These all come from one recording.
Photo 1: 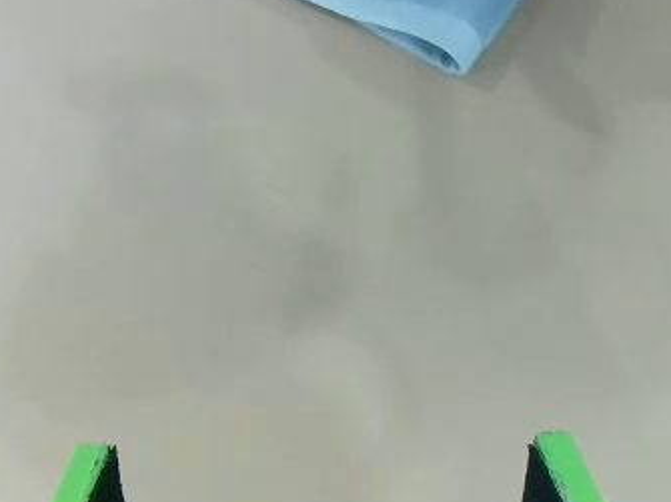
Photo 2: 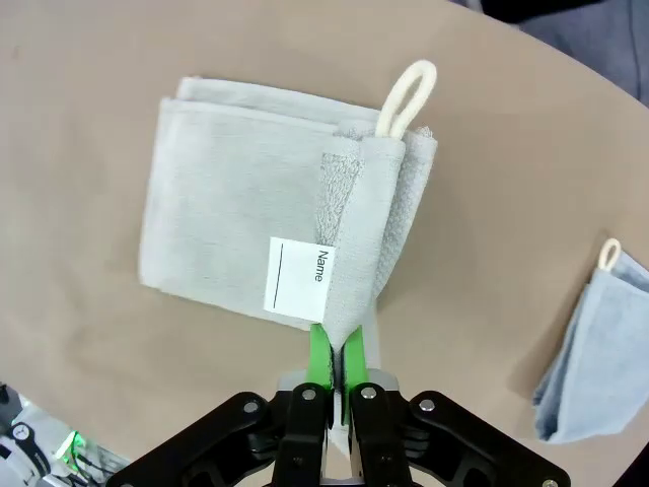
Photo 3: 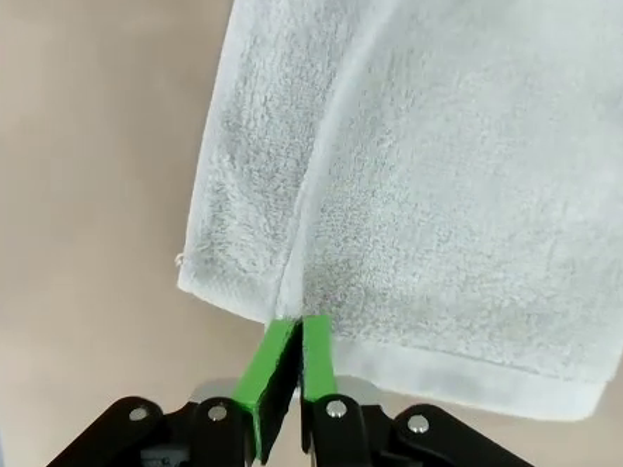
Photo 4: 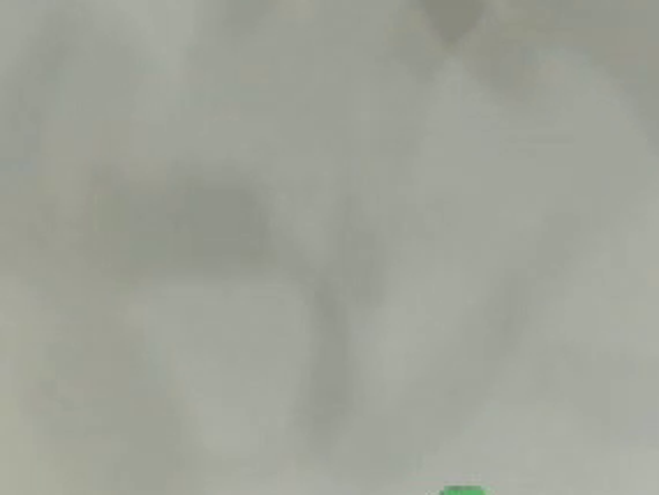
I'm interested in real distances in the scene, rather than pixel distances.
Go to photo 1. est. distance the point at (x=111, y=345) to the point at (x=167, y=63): 16 cm
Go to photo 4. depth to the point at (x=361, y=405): 29 cm
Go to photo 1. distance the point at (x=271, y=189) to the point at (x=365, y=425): 13 cm
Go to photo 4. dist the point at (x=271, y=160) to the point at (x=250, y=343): 6 cm
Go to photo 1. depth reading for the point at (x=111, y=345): 38 cm
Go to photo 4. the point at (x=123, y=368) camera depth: 27 cm
